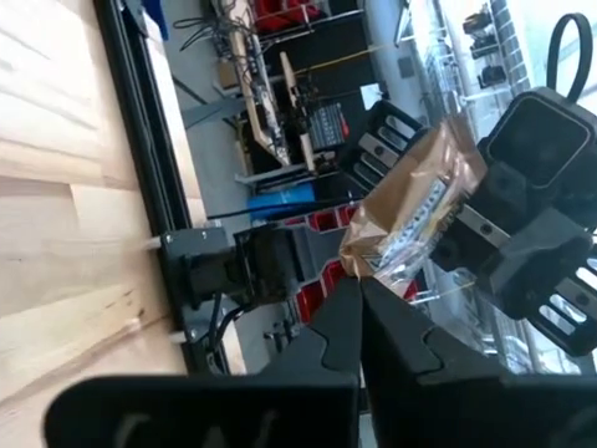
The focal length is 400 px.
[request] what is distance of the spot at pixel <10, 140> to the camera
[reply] approx. 29.8 cm
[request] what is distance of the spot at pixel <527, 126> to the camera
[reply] approx. 22.5 cm
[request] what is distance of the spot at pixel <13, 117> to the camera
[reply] approx. 30.7 cm
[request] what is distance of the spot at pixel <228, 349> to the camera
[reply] approx. 56.4 cm
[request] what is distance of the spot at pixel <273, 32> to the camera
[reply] approx. 448.9 cm
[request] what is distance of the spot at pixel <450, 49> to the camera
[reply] approx. 413.9 cm
